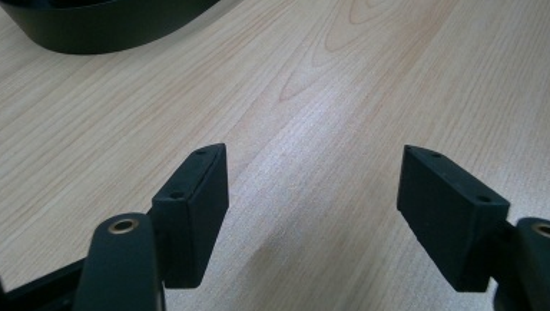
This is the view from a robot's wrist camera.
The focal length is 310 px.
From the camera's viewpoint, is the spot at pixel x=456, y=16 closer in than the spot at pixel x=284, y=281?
Nope.
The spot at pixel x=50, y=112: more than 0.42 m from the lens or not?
Nope.
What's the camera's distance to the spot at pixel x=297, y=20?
Approximately 0.198 m.
